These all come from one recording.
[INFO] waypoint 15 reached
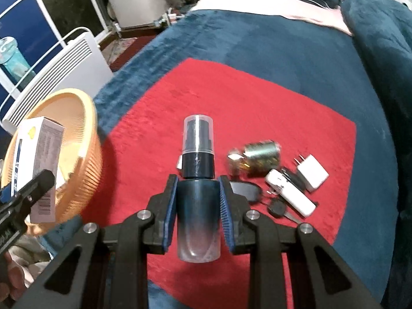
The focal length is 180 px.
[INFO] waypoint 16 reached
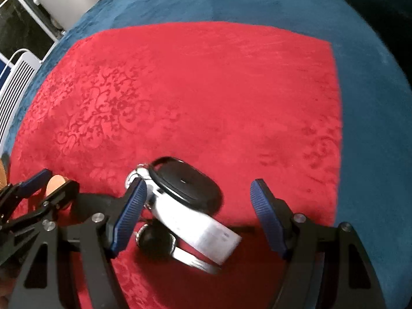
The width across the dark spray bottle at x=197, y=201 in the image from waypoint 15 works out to three centimetres.
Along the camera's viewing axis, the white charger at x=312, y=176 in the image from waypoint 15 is twenty-three centimetres out.
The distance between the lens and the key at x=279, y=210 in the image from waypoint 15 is twenty-three centimetres.
